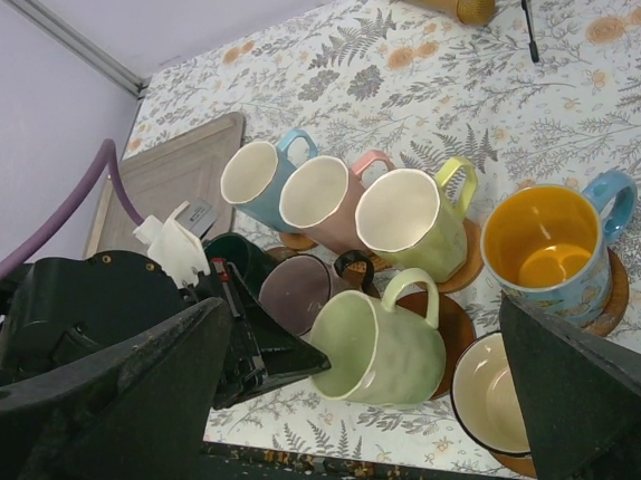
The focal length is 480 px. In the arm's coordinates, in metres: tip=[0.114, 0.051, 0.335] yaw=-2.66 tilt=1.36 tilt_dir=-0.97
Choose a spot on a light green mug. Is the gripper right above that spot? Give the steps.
Light green mug: pixel (380, 343)
Spot straight below the gripper: (553, 416)
Gap right in the image: about -0.091 m
Gap up in the image: about 0.042 m
Image right, in the arm's axes = (cos(yaw), sin(yaw)) = (cos(-2.66), sin(-2.66)) = (-0.886, -0.463)
Image up, in the arm's axes = (-sin(yaw), cos(yaw)) = (0.463, -0.886)
Move = gap right * image right + gap up * image up = -0.091 * (-0.886, -0.463) + 0.042 * (0.463, -0.886) = (0.100, 0.005) m
Goal = tip + move = (0.114, 0.051) + (0.100, 0.005) = (0.214, 0.056) m
Length of the move = sqrt(0.100^2 + 0.005^2) = 0.100 m
Lined up (within 0.02 m)? 0.100 >= 0.02, so no
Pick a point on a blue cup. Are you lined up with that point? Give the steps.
Blue cup: pixel (547, 237)
Spot straight below the gripper: (553, 416)
Gap right in the image: about 0.025 m
Gap up in the image: about 0.146 m
Image right, in the arm's axes = (cos(yaw), sin(yaw)) = (cos(-2.66), sin(-2.66)) = (-0.886, -0.463)
Image up, in the arm's axes = (-sin(yaw), cos(yaw)) = (0.463, -0.886)
Move = gap right * image right + gap up * image up = 0.025 * (-0.886, -0.463) + 0.146 * (0.463, -0.886) = (0.045, -0.141) m
Goal = tip + move = (0.114, 0.051) + (0.045, -0.141) = (0.159, -0.090) m
Length of the move = sqrt(0.045^2 + (-0.141)^2) = 0.148 m
Lined up (within 0.02 m)? 0.148 >= 0.02, so no
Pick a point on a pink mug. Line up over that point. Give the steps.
Pink mug: pixel (324, 189)
Spot straight below the gripper: (553, 416)
Gap right in the image: about -0.174 m
Gap up in the image: about 0.222 m
Image right, in the arm's axes = (cos(yaw), sin(yaw)) = (cos(-2.66), sin(-2.66)) = (-0.886, -0.463)
Image up, in the arm's axes = (-sin(yaw), cos(yaw)) = (0.463, -0.886)
Move = gap right * image right + gap up * image up = -0.174 * (-0.886, -0.463) + 0.222 * (0.463, -0.886) = (0.257, -0.116) m
Goal = tip + move = (0.114, 0.051) + (0.257, -0.116) = (0.371, -0.065) m
Length of the move = sqrt(0.257^2 + (-0.116)^2) = 0.282 m
Already lined up (within 0.02 m)? 0.282 >= 0.02, so no
